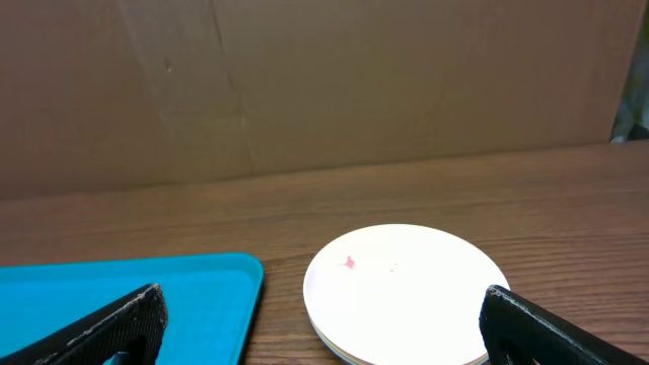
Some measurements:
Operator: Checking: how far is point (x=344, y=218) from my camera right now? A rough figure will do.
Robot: 47 centimeters from the camera.
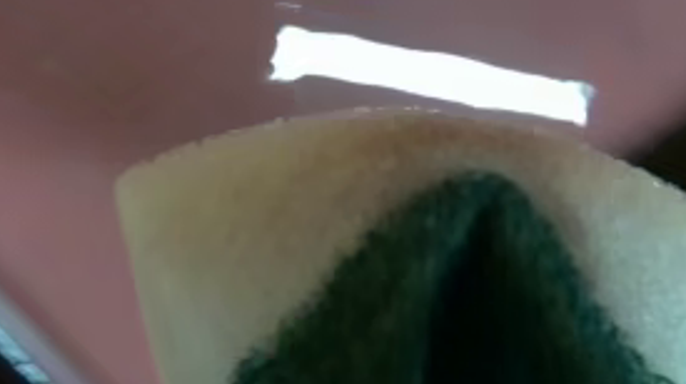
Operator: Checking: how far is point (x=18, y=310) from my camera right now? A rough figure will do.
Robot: 25 centimeters from the camera.
